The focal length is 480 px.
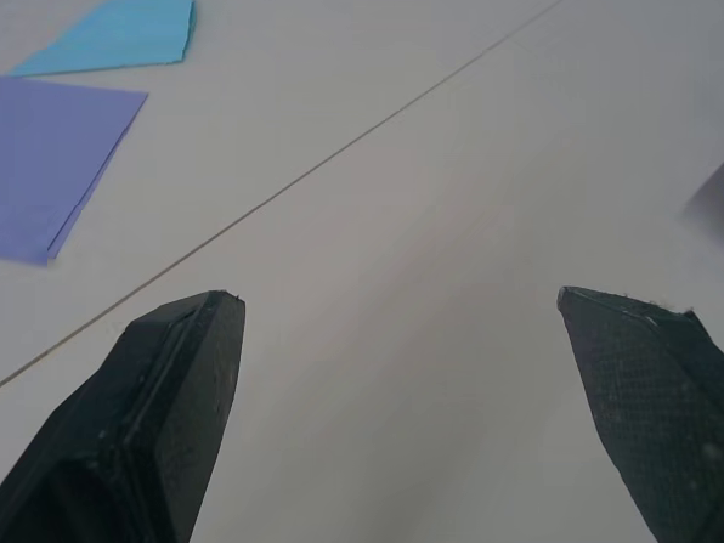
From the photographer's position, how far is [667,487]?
2.71 inches

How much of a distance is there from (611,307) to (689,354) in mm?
17

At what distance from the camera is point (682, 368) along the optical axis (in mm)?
63

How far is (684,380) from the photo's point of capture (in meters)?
0.063

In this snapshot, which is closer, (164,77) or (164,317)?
(164,317)

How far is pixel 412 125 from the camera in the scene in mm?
308

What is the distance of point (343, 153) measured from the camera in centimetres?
29.9

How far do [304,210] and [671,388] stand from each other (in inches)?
8.93

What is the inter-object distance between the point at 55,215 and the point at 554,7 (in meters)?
0.384

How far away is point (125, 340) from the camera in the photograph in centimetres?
6.9

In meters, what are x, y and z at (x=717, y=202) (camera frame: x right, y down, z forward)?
(0.187, -0.036, 0.249)

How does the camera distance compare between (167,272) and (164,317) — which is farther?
(167,272)

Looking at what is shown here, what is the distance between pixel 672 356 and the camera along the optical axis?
0.212 ft

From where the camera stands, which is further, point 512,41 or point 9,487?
point 512,41

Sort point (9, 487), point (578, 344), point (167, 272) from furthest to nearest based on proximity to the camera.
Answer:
point (167, 272)
point (578, 344)
point (9, 487)

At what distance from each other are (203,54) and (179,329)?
0.368 m

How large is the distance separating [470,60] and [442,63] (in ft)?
0.066

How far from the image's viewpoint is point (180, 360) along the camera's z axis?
0.066m

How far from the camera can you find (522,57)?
336 millimetres

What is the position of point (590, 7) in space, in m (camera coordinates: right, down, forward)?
(0.176, -0.203, 0.361)

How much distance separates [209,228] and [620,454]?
23.4 cm

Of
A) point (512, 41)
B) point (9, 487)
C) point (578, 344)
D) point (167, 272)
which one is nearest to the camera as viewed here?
point (9, 487)

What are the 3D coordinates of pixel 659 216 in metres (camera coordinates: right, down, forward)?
(0.156, -0.029, 0.249)
